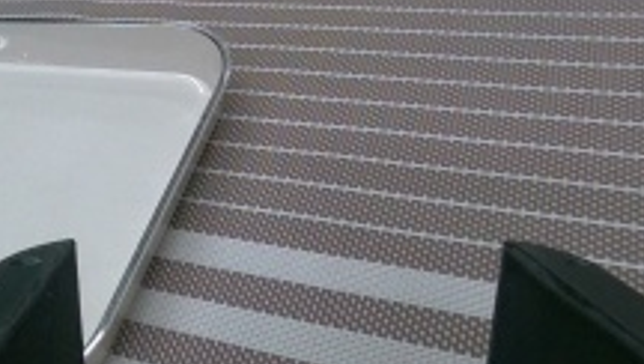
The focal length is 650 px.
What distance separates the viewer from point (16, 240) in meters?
0.208

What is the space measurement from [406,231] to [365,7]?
10.9cm

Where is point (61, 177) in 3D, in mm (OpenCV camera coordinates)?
(-94, -2, 225)

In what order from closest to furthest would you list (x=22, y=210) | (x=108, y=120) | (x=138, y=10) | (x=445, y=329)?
(x=445, y=329) → (x=22, y=210) → (x=108, y=120) → (x=138, y=10)

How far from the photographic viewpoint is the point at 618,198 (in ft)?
0.630

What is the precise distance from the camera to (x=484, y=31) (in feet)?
0.805

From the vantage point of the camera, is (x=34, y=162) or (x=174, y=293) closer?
(x=174, y=293)

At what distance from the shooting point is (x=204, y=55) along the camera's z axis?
0.241 metres

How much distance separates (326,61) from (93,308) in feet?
0.403

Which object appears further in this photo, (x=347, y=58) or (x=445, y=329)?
(x=347, y=58)

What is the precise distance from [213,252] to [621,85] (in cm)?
13.8

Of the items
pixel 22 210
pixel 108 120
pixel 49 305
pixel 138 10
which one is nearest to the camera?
pixel 49 305

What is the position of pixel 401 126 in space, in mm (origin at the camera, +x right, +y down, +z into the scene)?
(25, -17, 220)

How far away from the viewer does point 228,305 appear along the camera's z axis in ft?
0.599

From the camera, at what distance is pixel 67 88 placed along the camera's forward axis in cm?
25.7

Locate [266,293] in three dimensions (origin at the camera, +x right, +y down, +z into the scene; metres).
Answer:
(-0.016, 0.032, 0.184)

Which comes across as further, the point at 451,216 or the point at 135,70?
the point at 135,70

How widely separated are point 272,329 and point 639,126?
124 millimetres

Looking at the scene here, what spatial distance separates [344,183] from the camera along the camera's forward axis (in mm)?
207

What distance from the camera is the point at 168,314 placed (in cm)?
18.3

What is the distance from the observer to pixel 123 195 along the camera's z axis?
21.5cm

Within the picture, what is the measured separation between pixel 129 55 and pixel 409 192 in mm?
126

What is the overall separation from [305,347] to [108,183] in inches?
3.76
